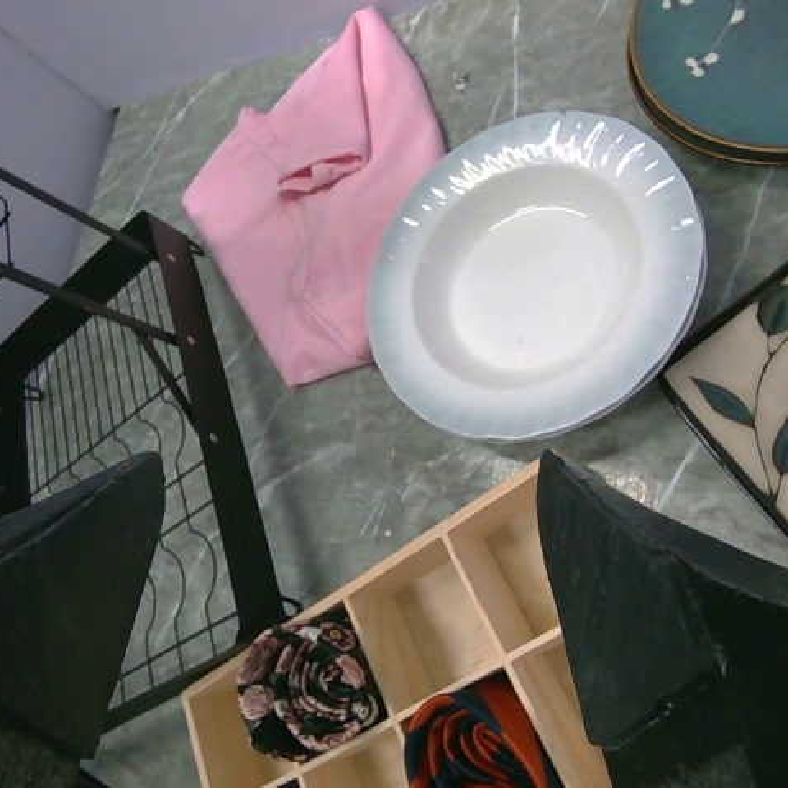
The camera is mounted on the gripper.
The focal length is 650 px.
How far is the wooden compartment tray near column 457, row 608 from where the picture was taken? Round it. 40 cm
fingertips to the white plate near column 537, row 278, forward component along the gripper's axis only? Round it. 24 cm
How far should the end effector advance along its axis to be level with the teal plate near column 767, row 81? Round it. 30 cm
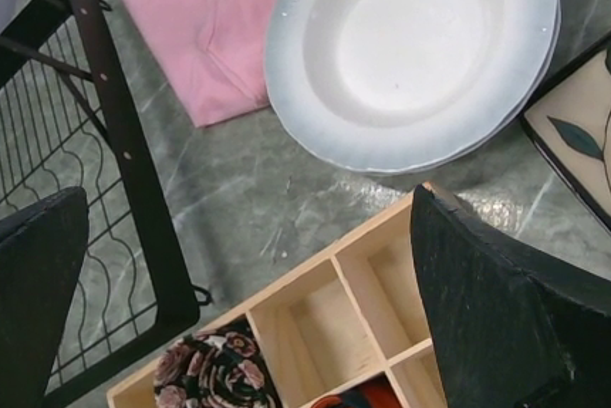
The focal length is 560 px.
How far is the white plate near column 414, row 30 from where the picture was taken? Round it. 41 cm
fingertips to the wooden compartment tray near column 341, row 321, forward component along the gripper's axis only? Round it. 7 cm
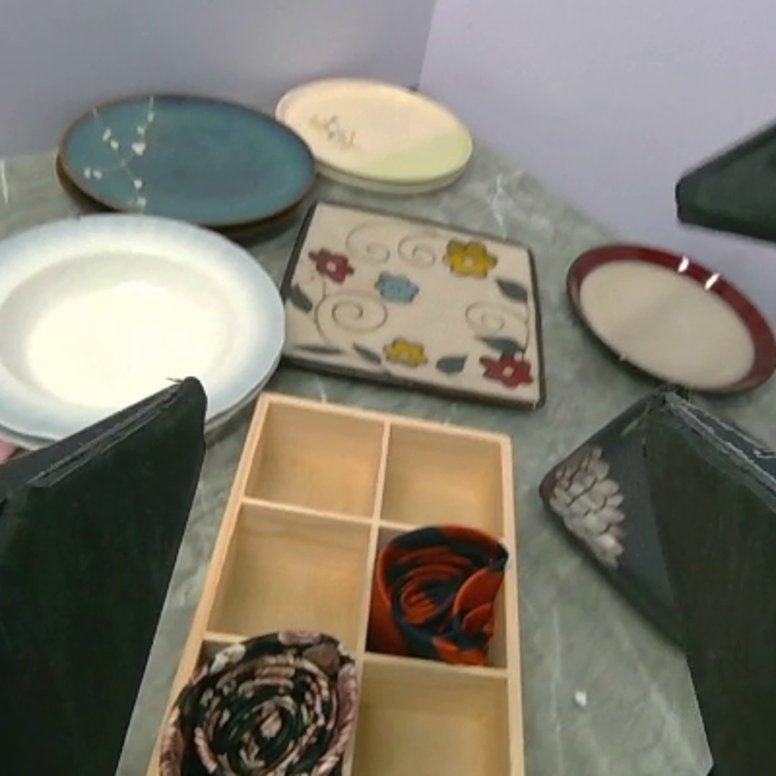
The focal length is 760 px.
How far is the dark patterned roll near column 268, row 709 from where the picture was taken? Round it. 34 cm
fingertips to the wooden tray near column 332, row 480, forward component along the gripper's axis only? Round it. 15 cm
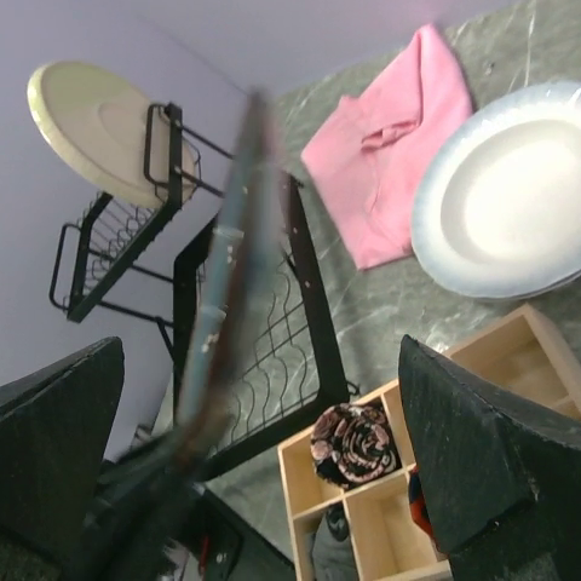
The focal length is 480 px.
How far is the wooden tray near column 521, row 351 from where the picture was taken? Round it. 42 cm
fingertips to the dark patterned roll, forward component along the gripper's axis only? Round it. 10 cm
